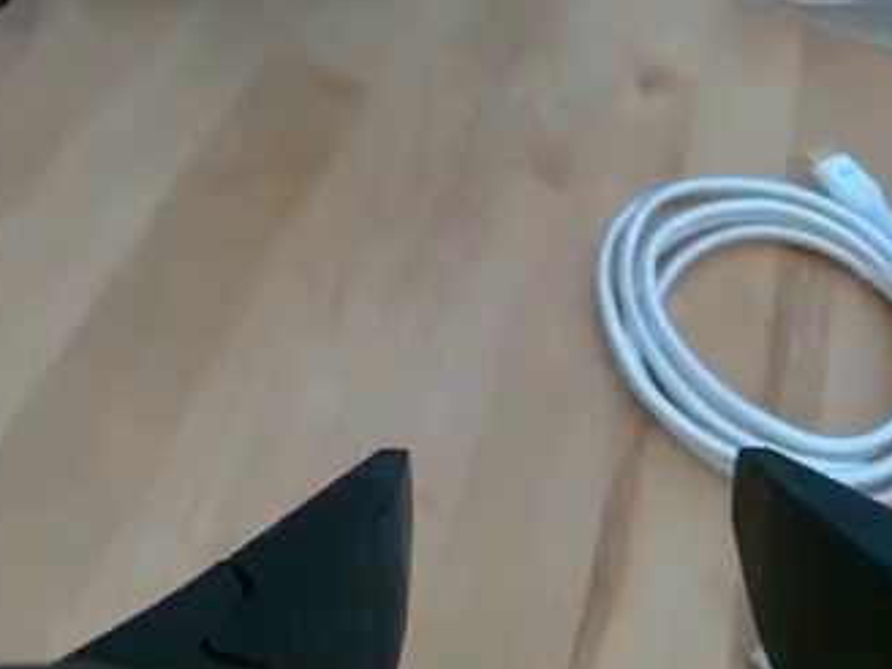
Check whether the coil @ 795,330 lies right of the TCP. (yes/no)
yes
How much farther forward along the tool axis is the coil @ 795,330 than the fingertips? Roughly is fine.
around 23 centimetres
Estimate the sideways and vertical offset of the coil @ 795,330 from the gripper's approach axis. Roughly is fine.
11 centimetres to the right, then 7 centimetres down
